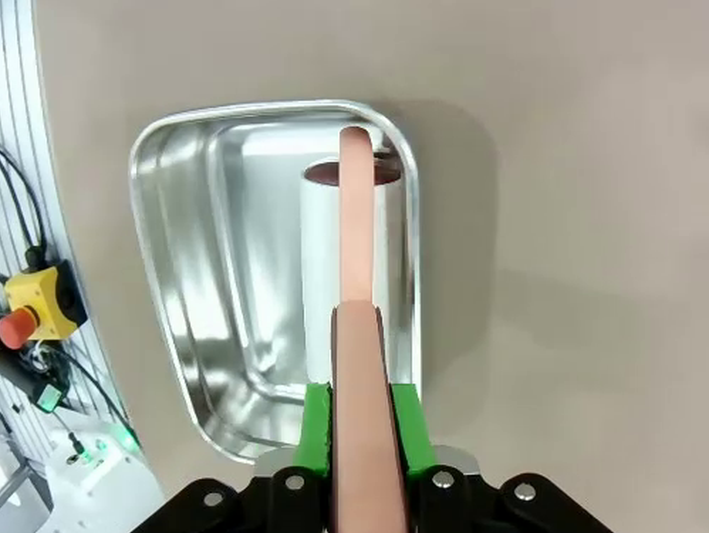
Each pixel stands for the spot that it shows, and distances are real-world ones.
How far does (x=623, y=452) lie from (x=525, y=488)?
0.685ft

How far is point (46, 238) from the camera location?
538 millimetres

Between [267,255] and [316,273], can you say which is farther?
[267,255]

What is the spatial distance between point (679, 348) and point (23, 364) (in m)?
0.735

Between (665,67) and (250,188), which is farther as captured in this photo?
(250,188)

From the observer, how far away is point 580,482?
28.1 cm

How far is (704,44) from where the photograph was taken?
6.90 inches

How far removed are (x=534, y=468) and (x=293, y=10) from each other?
0.948 ft

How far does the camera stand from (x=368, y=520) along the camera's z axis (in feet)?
0.344

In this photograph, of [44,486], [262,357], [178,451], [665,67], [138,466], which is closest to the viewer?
[665,67]

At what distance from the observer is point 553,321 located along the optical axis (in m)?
0.247

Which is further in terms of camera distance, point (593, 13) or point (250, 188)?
point (250, 188)

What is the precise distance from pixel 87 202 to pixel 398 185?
0.217 m

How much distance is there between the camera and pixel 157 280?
0.237 metres

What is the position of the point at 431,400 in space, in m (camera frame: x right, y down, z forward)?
(0.044, 0.077, 0.287)

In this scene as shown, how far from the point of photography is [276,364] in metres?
0.307

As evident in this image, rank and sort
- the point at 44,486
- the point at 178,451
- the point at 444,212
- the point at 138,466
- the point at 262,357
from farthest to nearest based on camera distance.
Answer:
the point at 44,486 > the point at 138,466 > the point at 178,451 > the point at 262,357 > the point at 444,212

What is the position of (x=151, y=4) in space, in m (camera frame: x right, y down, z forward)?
(-0.111, -0.142, 0.240)

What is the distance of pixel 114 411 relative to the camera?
601 millimetres

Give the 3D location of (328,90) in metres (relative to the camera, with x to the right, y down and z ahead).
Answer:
(-0.012, -0.084, 0.235)

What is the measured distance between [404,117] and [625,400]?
0.630 feet

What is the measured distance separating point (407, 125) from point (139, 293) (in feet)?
0.671

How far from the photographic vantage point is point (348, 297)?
18.3cm
